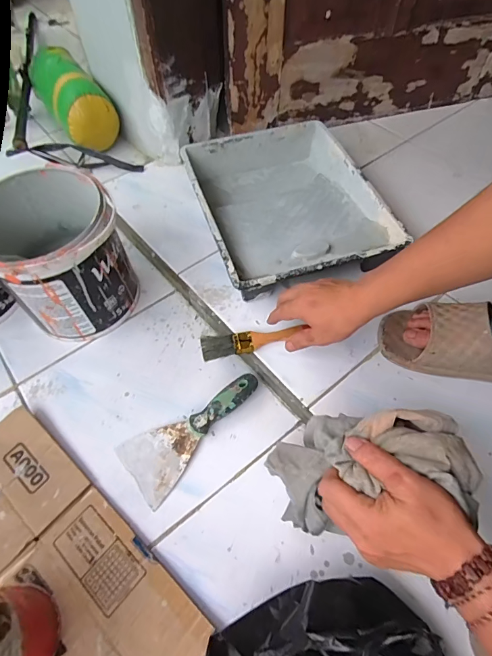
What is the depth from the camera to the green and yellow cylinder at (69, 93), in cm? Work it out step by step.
Opposite edges: (36, 50), (112, 146)
Actual size across the line of sight ~ 28.3 cm
Size in pixels = sqrt((112 - 36)**2 + (146 - 50)**2) = 122 px
Focal length ~ 380 px
Distance = focal length * actual size / size in pixels = 380 * 28.3 / 122 = 88.1 cm
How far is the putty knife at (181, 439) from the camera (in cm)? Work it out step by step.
Opposite edges: (124, 467), (259, 383)
Actual size across the line of sight ~ 20.9 cm
Size in pixels = sqrt((259 - 124)**2 + (467 - 383)**2) = 159 px
Distance = focal length * actual size / size in pixels = 380 * 20.9 / 159 = 49.9 cm
